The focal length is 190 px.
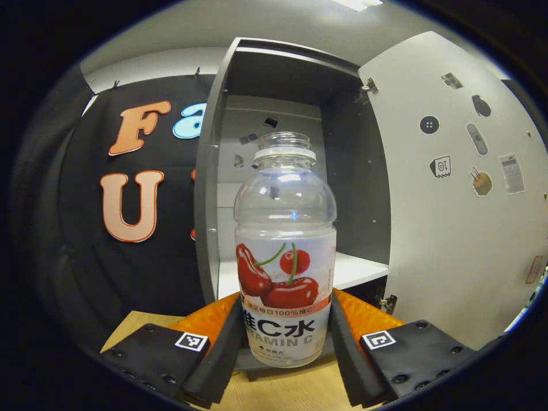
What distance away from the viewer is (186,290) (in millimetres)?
592

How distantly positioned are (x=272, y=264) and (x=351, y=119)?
1.820ft

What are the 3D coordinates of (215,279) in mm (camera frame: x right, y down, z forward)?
(-91, 127, 251)

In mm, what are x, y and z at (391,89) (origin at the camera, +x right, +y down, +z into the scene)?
(266, -309, 279)

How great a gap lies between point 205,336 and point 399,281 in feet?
1.23

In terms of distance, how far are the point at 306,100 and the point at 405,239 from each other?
629 millimetres

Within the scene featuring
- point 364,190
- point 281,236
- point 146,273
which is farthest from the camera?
point 146,273

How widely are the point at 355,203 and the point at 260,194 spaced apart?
17.58 inches

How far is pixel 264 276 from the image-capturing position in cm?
8.7

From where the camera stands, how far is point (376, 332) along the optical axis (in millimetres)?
59

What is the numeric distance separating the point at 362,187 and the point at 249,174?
0.33m

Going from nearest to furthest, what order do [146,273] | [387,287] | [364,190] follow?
[387,287]
[364,190]
[146,273]

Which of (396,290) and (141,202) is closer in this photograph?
(396,290)

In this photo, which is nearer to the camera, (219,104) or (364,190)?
(219,104)

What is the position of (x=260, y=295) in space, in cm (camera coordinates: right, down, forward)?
(-0.8, 5.5, 8.9)

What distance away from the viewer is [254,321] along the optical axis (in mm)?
94

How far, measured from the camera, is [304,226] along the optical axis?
0.09 metres

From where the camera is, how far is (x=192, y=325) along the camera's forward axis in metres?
0.08

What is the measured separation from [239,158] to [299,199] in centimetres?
50.4

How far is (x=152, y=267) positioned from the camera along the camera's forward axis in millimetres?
571

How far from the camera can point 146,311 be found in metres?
0.53

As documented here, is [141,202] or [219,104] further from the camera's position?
[141,202]

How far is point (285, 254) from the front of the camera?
84 mm
